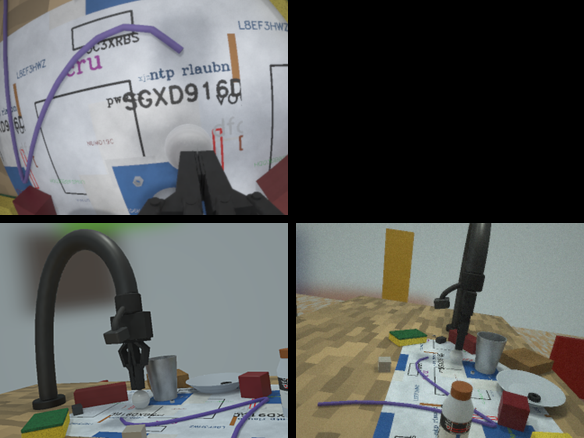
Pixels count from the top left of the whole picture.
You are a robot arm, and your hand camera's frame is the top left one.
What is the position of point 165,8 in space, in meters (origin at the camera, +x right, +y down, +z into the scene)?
(0.014, -0.089, 0.138)

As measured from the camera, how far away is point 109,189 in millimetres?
184

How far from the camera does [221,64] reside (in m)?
0.137

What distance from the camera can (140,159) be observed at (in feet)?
0.552

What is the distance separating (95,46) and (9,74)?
14.1 cm

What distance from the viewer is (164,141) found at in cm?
16.0

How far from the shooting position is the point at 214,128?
0.148 m

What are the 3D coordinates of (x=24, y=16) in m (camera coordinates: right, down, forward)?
(-0.163, -0.117, 0.169)

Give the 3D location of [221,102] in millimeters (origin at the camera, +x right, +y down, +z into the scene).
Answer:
(68, -5, 143)

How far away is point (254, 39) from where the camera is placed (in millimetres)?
126

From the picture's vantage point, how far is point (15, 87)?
18.7 centimetres

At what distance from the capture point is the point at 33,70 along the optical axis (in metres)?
0.176

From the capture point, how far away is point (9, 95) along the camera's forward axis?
0.622 ft

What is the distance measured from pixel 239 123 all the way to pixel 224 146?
0.027 m

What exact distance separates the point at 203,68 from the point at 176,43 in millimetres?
33
